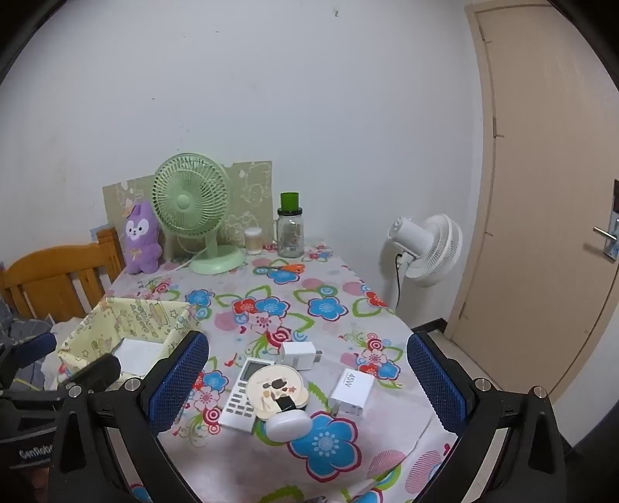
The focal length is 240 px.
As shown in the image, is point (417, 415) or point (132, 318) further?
point (132, 318)

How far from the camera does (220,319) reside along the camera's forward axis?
43.2 centimetres

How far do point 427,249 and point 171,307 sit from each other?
2.575 feet

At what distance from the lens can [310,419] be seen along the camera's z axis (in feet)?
0.753

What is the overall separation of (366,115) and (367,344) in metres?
0.752

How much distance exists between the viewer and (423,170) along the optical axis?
33.96 inches

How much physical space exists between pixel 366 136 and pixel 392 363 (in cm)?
74.2

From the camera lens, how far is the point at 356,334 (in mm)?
398

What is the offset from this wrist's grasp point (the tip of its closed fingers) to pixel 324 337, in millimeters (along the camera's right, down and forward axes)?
(27, 87, 265)

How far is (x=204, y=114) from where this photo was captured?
1.864 feet

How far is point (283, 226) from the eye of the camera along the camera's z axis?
66.4 centimetres

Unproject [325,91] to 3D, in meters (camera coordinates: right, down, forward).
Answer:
(0.058, -0.576, 0.636)

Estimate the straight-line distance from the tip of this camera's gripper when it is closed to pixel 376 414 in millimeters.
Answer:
215

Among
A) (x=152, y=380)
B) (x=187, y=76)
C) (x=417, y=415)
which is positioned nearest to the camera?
(x=152, y=380)

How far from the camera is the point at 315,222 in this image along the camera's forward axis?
2.718 feet

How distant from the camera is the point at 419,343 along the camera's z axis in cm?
8.9

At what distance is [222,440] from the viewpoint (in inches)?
8.44

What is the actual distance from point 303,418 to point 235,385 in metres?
0.105

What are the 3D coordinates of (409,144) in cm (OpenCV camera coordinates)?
(40.2, -47.8, 79.7)

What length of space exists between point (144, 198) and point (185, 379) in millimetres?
757

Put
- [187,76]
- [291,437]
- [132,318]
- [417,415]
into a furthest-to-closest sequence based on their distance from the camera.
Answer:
[187,76] > [132,318] > [417,415] > [291,437]

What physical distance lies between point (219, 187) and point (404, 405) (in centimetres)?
54.1

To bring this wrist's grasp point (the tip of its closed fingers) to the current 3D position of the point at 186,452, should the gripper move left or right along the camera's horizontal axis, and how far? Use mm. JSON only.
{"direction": "left", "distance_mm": 145}

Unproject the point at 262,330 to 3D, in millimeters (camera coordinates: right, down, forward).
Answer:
(-81, 117, 412)

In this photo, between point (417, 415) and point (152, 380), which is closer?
point (152, 380)

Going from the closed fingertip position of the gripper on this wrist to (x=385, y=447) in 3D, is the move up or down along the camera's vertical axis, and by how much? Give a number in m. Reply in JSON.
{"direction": "down", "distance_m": 0.177}

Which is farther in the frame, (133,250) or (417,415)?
(133,250)
